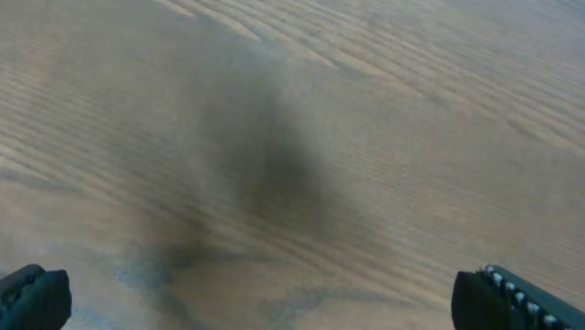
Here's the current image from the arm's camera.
Tell me the distance from the viewpoint to the point at (97, 45). Tell me briefly.
Looks like 345 mm.
If I drew a straight line from the point at (486, 140) to the point at (398, 258), how long would it be? Answer in a sentence.
I'd say 148 mm.
Tell me the distance from the camera to the point at (486, 140). Tell me briefly.
404 mm from the camera.
Give me the depth of the point at (15, 268). Answer in a sentence.
I'd say 269 mm.
Along the camera's depth axis, how much farther is the point at (477, 14) than the point at (398, 258)? Answer in a sentence.
I'd say 137 mm.
Estimate depth: the point at (433, 110). Tell me briefly.
Maybe 403 mm.
Estimate the distance that separates the point at (477, 14) and the point at (15, 268). Tell me briefly.
Estimated: 480 mm.
How far back from the lens is the point at (170, 322)? Answer in a sentence.
I'd estimate 280 mm.
